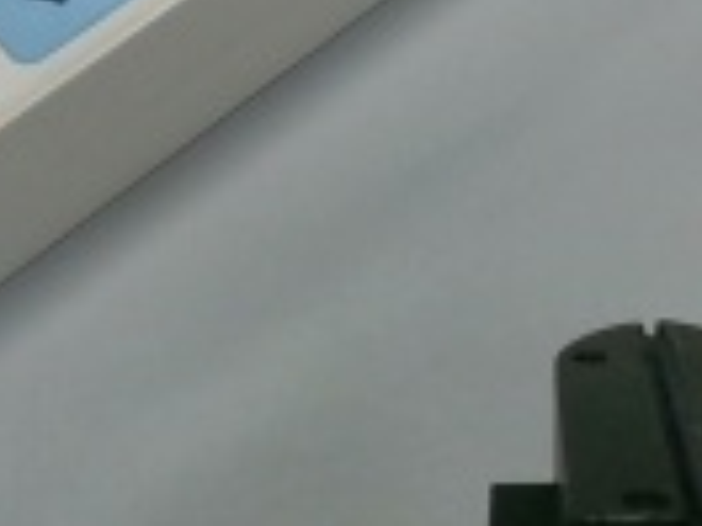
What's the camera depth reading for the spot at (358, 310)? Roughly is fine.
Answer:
7 inches
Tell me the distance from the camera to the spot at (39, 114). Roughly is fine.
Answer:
7 inches
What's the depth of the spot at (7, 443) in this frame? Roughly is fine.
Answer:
7 inches
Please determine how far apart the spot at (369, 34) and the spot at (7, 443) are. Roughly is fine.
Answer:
4 inches
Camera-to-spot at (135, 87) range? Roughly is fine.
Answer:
7 inches
